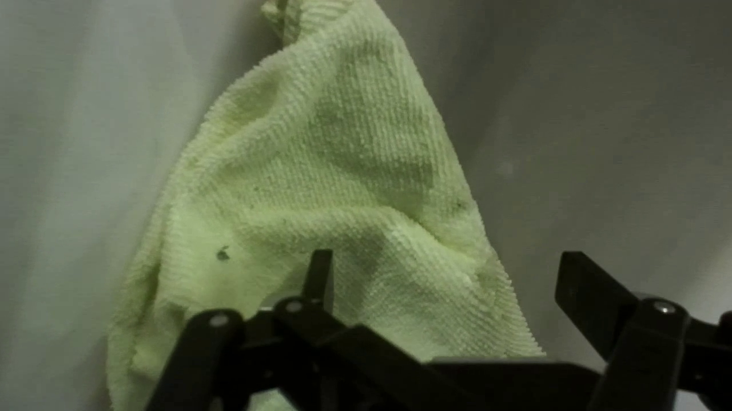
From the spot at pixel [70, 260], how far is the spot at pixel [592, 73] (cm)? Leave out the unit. 19.3
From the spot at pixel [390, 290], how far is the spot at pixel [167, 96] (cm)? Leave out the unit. 9.9
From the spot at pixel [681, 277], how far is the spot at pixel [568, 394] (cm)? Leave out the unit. 14.1
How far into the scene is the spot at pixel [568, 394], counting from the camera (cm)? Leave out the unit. 8.6
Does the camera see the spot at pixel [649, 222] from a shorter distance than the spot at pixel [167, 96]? No.
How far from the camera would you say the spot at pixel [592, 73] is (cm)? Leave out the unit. 15.4
